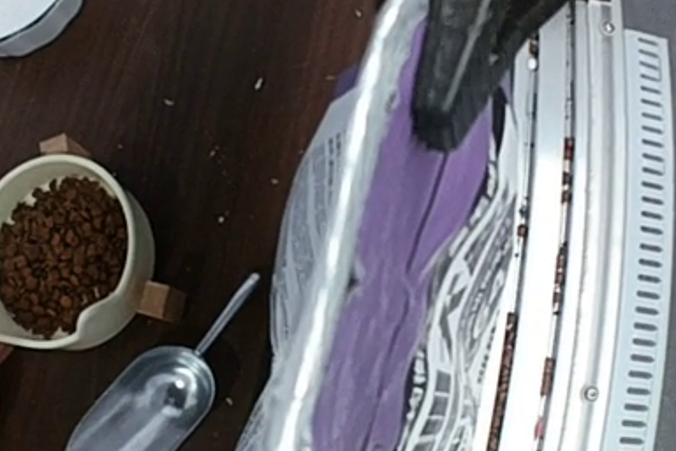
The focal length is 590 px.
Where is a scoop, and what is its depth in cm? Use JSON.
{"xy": [161, 399], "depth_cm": 35.1}
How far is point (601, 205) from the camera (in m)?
0.379
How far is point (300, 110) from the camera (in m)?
0.416
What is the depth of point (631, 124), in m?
0.391
